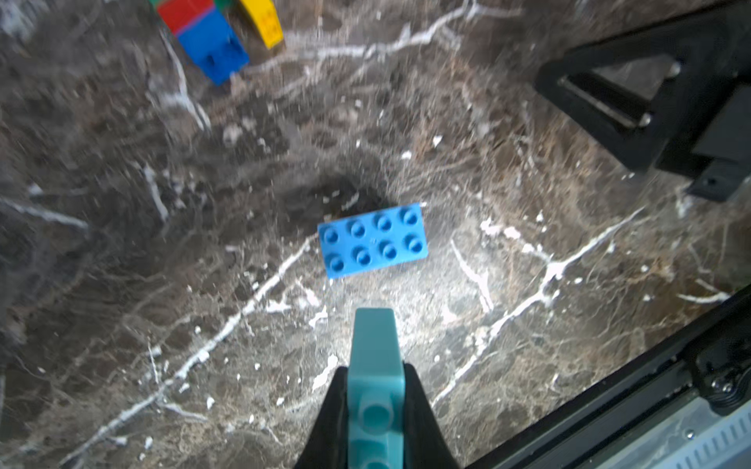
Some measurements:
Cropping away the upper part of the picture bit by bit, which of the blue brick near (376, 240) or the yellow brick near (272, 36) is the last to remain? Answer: The blue brick.
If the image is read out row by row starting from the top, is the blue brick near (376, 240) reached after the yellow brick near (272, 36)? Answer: Yes.
